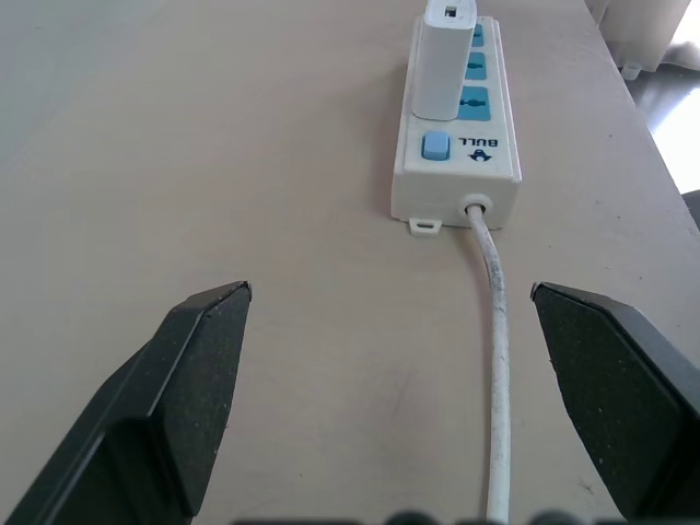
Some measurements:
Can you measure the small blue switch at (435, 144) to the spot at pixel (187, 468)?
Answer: 16.9 cm
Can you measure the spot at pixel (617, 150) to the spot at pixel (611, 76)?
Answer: 8.6 cm
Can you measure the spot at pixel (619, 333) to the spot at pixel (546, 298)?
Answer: 2.8 cm
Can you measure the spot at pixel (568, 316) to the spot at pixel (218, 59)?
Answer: 33.6 cm
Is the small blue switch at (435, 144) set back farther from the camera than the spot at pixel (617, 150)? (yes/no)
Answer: No
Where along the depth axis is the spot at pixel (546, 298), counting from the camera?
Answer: 9.8 cm
